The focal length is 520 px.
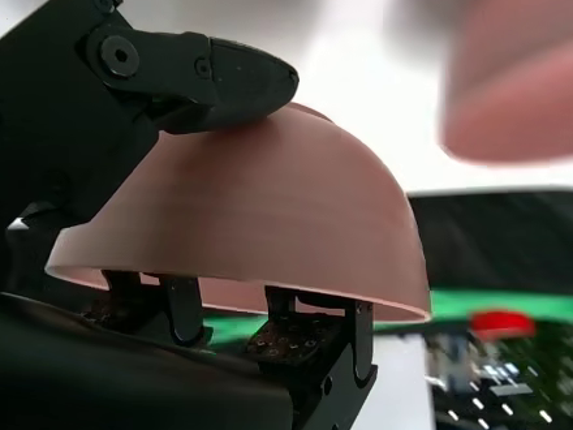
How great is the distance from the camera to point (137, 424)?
6.3cm

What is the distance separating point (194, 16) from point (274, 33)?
36 millimetres

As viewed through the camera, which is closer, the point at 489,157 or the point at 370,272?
the point at 370,272

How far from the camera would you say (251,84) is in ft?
0.364

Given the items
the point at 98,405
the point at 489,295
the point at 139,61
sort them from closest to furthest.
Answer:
the point at 98,405
the point at 139,61
the point at 489,295

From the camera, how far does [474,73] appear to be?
0.188 meters

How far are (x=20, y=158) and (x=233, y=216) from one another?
4.8 cm

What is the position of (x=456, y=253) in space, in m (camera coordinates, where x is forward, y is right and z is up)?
(0.809, 0.271, -0.061)

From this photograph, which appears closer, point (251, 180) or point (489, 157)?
point (251, 180)

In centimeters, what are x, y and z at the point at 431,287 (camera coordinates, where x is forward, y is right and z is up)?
(79.5, 22.8, -11.4)

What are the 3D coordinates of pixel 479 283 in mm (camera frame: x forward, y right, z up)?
(800, 307, -109)

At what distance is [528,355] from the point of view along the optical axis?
347.4 cm

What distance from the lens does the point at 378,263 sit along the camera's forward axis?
12.3 cm

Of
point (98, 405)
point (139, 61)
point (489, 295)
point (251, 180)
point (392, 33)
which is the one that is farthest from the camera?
point (489, 295)

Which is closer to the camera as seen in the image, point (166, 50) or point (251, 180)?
point (166, 50)

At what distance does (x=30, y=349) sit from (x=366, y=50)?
22.8 centimetres

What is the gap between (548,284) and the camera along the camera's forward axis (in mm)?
803

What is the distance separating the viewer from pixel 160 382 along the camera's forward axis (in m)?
0.067

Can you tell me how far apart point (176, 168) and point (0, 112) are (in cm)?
4.9

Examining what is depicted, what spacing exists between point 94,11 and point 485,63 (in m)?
0.144

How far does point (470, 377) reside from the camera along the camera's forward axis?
15.902 feet

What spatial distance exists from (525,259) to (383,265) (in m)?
0.774

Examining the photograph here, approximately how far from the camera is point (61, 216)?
0.079m
